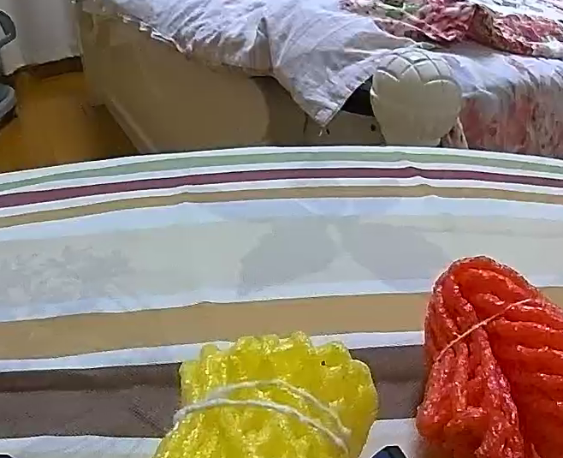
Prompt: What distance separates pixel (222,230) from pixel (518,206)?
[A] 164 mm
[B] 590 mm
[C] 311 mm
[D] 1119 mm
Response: A

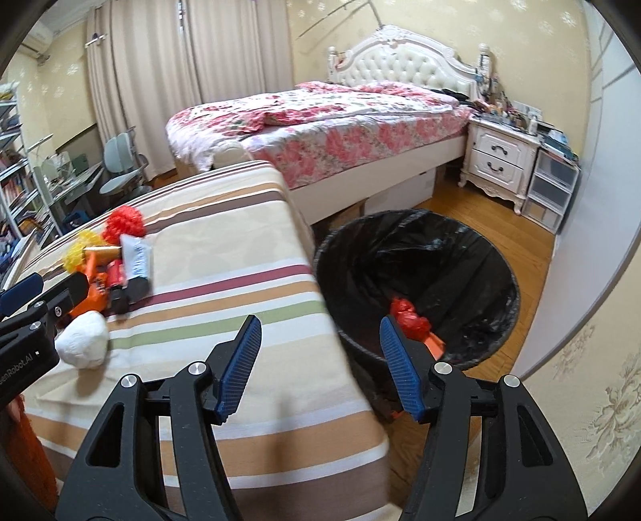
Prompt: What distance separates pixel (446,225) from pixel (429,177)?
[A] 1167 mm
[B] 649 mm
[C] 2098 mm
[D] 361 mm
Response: A

